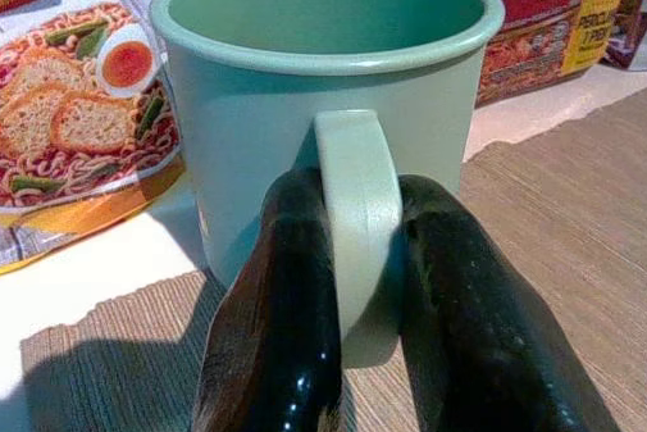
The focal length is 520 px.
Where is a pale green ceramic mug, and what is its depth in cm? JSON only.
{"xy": [337, 63], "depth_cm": 9.6}
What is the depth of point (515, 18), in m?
0.250
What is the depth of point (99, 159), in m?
0.169
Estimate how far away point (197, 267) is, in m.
0.166
